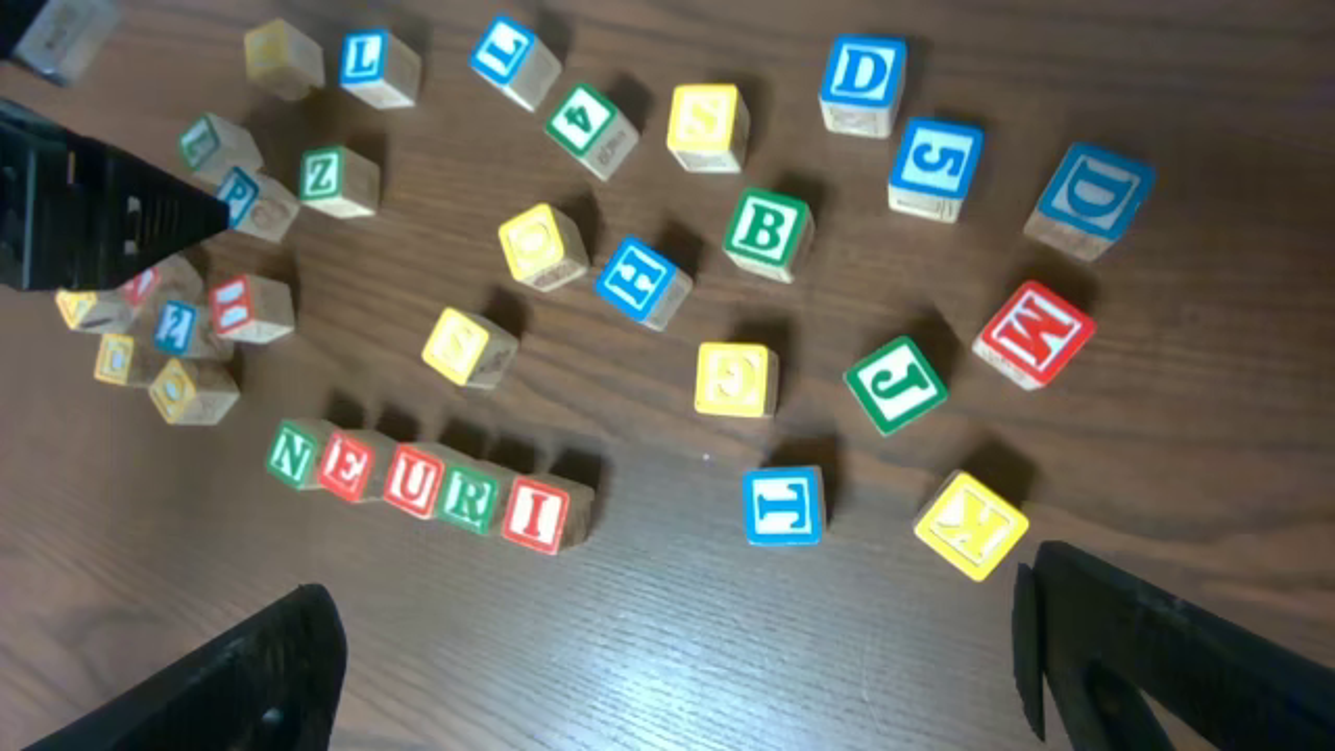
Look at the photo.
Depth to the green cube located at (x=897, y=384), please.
10.5 inches.
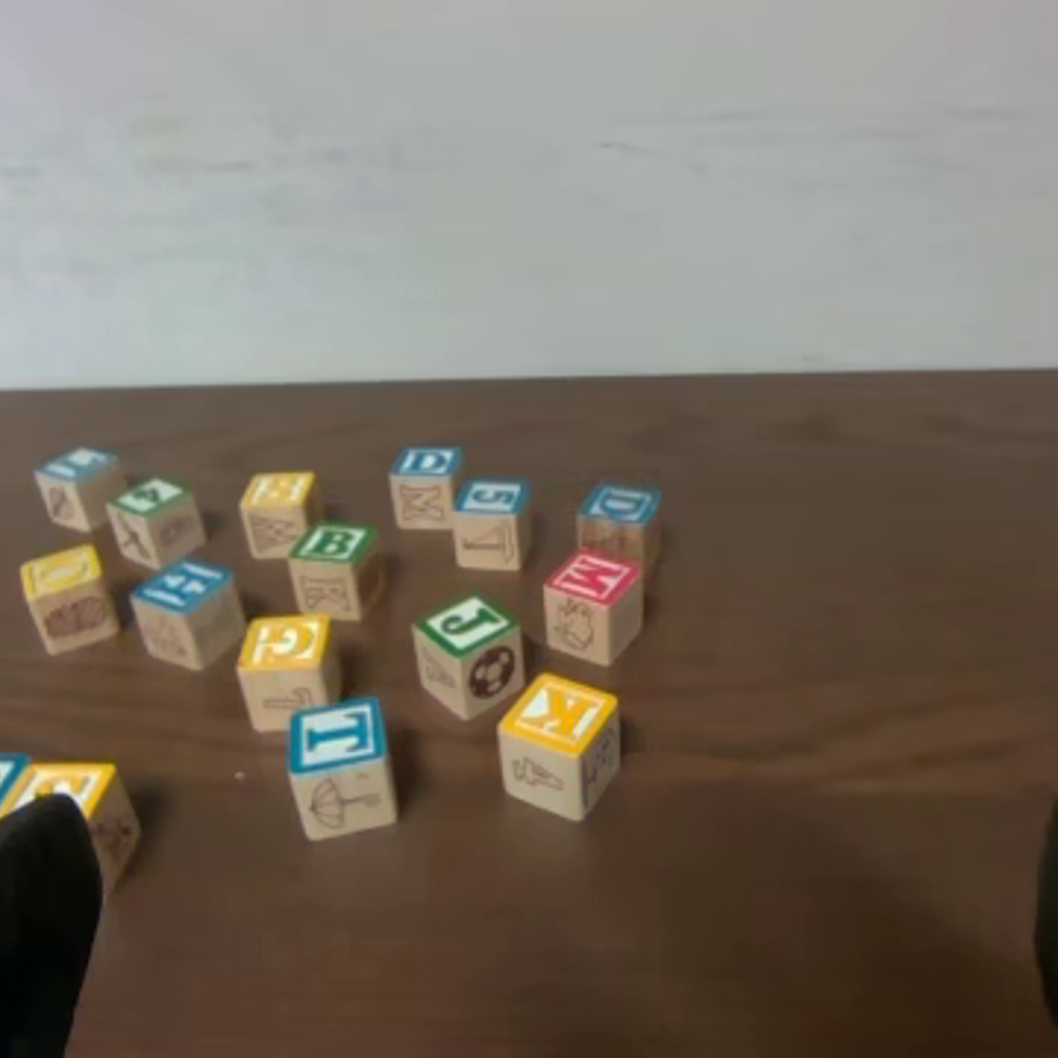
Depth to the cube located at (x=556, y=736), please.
11.8 inches.
